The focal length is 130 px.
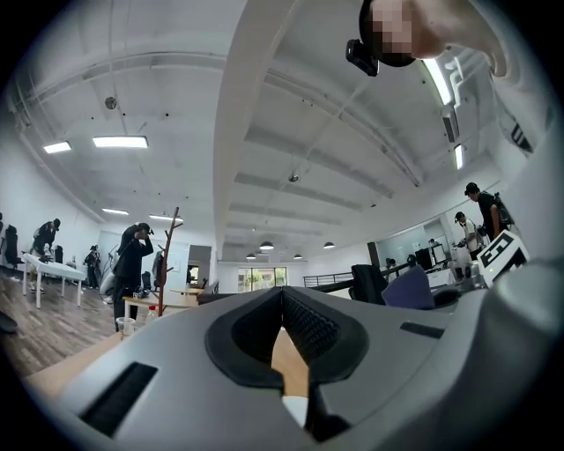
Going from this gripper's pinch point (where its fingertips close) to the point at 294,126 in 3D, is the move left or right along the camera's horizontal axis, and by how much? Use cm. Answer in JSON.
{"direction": "right", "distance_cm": 24.9}

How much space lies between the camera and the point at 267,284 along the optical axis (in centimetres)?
623.0

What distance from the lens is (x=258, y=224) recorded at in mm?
5859

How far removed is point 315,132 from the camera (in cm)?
234.6

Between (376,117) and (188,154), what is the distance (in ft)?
13.244

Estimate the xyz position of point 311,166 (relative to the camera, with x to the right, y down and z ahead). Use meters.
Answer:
(0.784, -1.492, 3.278)

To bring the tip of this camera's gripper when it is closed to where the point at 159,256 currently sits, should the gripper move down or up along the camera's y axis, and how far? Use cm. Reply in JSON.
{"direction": "down", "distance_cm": 21.4}

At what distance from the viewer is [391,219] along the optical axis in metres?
4.944

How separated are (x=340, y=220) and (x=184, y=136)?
6697 millimetres

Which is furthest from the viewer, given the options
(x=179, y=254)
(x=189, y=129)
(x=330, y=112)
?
(x=179, y=254)

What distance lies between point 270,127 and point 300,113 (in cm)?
63.5

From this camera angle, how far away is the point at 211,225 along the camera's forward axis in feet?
17.178

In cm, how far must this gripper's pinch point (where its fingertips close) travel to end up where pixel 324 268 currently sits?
699.8

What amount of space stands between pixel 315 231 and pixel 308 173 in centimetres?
402.2

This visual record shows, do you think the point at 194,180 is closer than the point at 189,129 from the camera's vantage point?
No

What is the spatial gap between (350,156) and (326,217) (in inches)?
131.13

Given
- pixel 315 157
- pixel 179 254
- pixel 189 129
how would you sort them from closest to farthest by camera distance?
pixel 189 129 < pixel 315 157 < pixel 179 254

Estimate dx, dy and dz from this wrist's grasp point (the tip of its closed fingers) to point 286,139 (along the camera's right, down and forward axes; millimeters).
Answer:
(104, -1814, 2396)

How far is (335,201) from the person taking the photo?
4763 mm

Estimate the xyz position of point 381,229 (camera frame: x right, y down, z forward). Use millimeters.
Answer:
(4577, 253, 5298)

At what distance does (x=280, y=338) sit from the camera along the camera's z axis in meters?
0.650

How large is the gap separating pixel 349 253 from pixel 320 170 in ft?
15.621

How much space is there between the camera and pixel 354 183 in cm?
392.3

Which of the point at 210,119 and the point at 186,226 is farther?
the point at 186,226

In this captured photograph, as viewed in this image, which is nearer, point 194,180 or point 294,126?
point 294,126

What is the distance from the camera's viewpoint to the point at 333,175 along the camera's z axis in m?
3.592

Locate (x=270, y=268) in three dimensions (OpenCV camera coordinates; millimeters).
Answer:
(-544, 2309, 6725)
